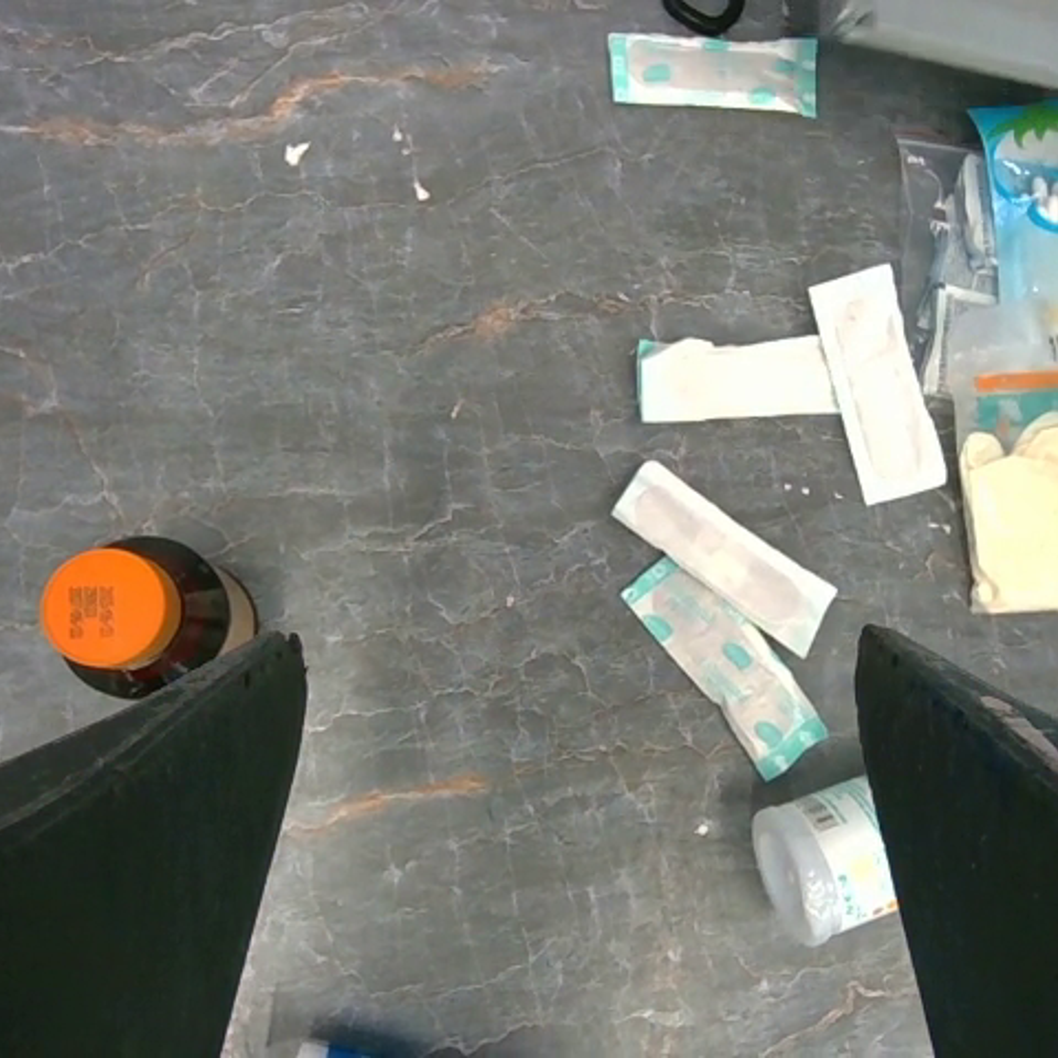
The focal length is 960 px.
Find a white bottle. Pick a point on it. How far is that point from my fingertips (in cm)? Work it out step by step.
Where the fingertips would meet: pixel (575, 651), depth ≈ 14.9 cm
White bottle: pixel (823, 865), depth ≈ 30.2 cm
Ahead = object depth - fingertip depth = 30.2 - 14.9 = 15.3 cm
Right of the fingertips ≈ 7.7 cm
Down from the fingertips ≈ 8.7 cm
Straight-line distance = √(ahead² + right² + down²) = √(15.3² + 7.7² + 8.7²) = 19.2 cm
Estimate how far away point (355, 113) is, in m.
0.36
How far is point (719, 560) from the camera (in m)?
0.35
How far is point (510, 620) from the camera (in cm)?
34.0
